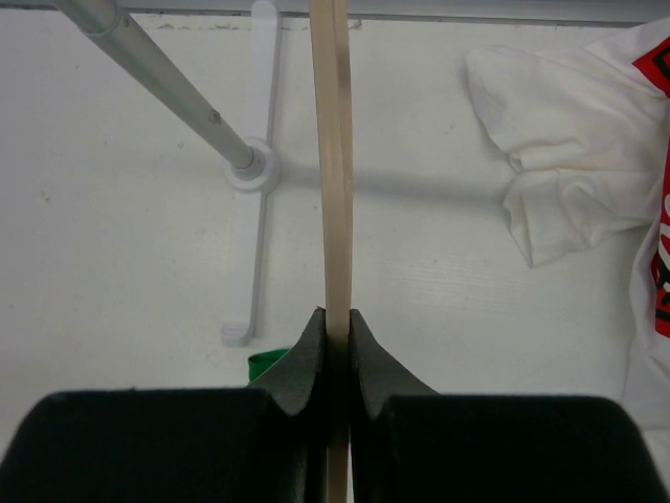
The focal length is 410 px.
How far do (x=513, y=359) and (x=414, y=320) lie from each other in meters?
0.102

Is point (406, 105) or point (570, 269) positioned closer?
point (570, 269)

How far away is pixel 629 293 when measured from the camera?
0.359m

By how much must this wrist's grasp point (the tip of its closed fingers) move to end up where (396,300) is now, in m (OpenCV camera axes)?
(0.055, 0.025, 0.271)

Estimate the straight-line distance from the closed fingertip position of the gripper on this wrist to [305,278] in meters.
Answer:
0.290

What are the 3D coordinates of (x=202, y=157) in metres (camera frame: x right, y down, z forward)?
(-0.161, -0.114, 0.468)

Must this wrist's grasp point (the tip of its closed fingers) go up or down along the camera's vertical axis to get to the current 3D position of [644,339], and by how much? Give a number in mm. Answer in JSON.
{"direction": "down", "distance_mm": 49}

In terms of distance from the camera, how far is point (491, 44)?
430mm

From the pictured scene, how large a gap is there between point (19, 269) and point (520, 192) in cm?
57.2

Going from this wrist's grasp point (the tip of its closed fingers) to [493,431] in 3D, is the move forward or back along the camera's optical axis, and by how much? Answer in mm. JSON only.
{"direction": "back", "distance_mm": 117}

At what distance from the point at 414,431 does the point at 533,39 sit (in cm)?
49.6

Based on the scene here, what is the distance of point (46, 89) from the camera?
0.510 m

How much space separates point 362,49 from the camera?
452 millimetres

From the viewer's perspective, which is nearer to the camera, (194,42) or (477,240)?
(477,240)

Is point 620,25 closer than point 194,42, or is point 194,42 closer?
point 620,25

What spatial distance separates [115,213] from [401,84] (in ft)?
1.171

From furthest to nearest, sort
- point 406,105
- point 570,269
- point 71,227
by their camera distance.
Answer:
point 71,227 > point 406,105 > point 570,269

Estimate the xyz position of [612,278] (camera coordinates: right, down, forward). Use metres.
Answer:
(0.259, 0.019, 0.391)

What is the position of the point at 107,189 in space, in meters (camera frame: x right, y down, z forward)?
(-0.279, -0.081, 0.483)

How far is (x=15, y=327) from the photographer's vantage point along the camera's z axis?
482 millimetres

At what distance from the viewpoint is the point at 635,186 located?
1.211ft

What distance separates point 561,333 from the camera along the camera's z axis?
39.4 centimetres

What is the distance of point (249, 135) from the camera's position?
1.441 feet

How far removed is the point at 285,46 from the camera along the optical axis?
0.467 meters

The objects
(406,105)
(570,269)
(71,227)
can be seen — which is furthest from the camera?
(71,227)

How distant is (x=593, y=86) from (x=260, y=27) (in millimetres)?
346

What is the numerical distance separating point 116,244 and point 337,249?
43.4 centimetres
